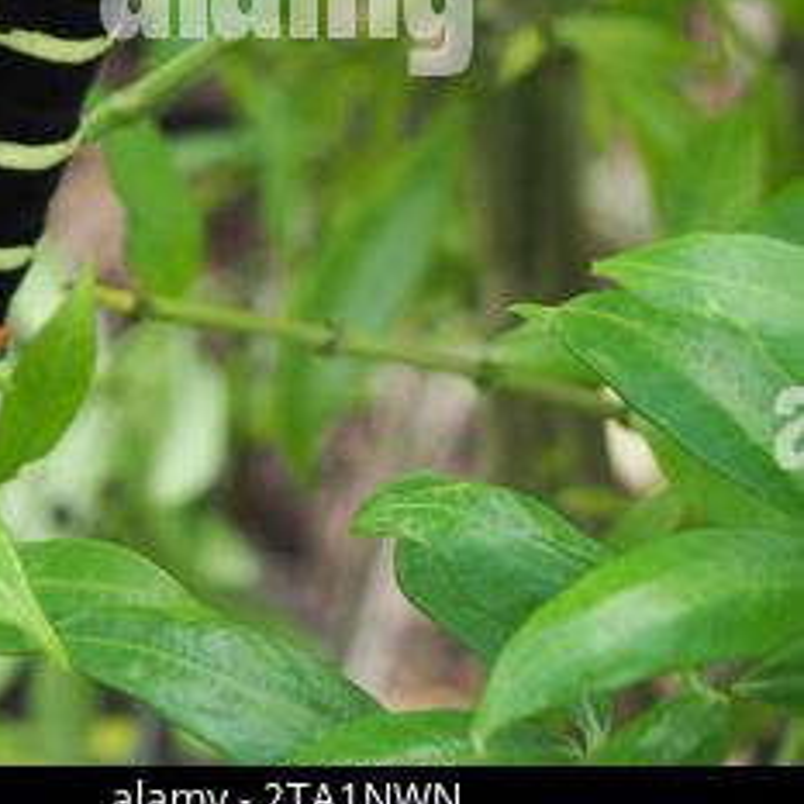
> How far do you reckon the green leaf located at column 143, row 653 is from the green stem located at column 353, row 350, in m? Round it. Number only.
0.16
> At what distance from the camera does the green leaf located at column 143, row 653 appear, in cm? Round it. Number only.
52
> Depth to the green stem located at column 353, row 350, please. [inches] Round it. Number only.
26
